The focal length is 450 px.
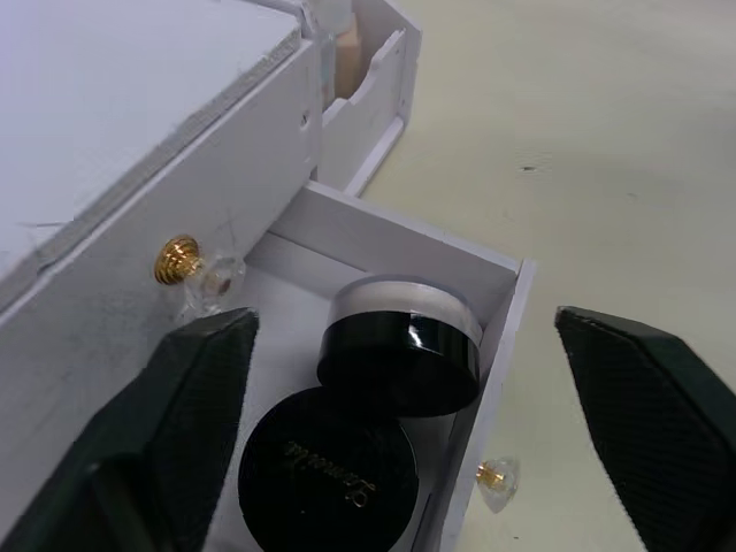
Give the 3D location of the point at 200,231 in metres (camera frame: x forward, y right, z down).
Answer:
(0.114, -0.043, -0.010)

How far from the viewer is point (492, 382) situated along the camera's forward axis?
137 mm

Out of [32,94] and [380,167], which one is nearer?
[32,94]

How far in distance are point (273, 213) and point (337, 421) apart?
6.9 centimetres

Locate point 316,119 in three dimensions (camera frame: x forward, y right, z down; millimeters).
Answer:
(156, -18, -53)

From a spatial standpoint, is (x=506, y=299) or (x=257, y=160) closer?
(x=257, y=160)

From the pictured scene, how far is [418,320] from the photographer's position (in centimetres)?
12.8

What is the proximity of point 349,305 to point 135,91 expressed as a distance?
0.080 meters

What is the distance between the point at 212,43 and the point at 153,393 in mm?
103

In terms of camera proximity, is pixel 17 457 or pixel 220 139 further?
pixel 220 139

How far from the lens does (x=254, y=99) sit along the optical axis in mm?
117

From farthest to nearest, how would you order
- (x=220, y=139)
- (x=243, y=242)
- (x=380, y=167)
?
1. (x=380, y=167)
2. (x=243, y=242)
3. (x=220, y=139)

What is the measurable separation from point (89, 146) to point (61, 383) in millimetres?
51

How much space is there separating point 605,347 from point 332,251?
131mm

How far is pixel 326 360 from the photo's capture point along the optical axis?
13.3 cm

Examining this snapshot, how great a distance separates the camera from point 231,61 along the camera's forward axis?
120 mm

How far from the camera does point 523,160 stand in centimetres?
27.9

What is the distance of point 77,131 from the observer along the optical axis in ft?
0.337

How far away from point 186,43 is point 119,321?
79mm

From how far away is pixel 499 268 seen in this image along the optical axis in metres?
0.162

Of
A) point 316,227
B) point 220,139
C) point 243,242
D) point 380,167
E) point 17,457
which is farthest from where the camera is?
point 380,167

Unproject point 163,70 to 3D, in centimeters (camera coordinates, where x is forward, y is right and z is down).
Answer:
(11.7, -5.4, -5.3)

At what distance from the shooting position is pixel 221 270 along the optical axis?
0.400ft
